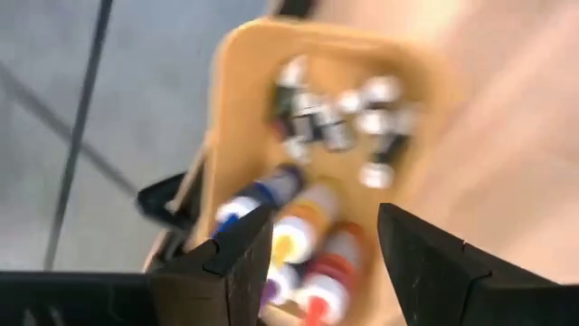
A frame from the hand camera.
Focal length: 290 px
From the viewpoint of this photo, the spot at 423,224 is 8.4 centimetres away.
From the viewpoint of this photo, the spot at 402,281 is 8.6 centimetres away.
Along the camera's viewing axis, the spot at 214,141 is 20.5 centimetres out.
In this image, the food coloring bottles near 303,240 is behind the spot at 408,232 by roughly 9.7 centimetres.
